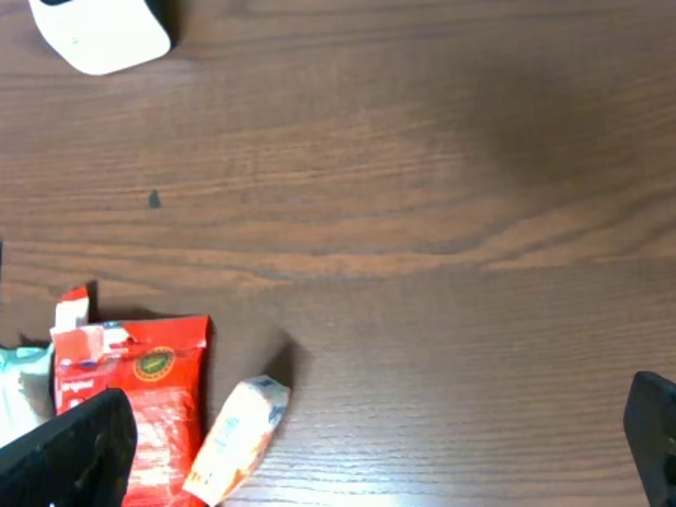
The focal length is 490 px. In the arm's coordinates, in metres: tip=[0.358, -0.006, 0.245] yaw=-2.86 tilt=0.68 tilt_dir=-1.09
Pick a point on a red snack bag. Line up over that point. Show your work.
Red snack bag: at (133, 355)
Spot straight below the gripper: (427, 382)
Error right in the picture ≈ -0.211 m
Error up in the picture ≈ 0.017 m
Picture right, in the arm's axes = (cos(yaw), sin(yaw)) = (cos(-2.86), sin(-2.86)) = (-0.961, -0.278)
Picture up, in the arm's axes = (-sin(yaw), cos(yaw)) = (0.278, -0.961)
Move = error right · picture right + error up · picture up = -0.211 · (-0.961, -0.278) + 0.017 · (0.278, -0.961) = (0.207, 0.042) m
Target = tip + move = (0.358, -0.006) + (0.207, 0.042) = (0.565, 0.036) m
Distance to move = √(0.207² + 0.042²) = 0.211 m
Lined up before moving (within 0.02 m)? 0.211 ≥ 0.02, so no
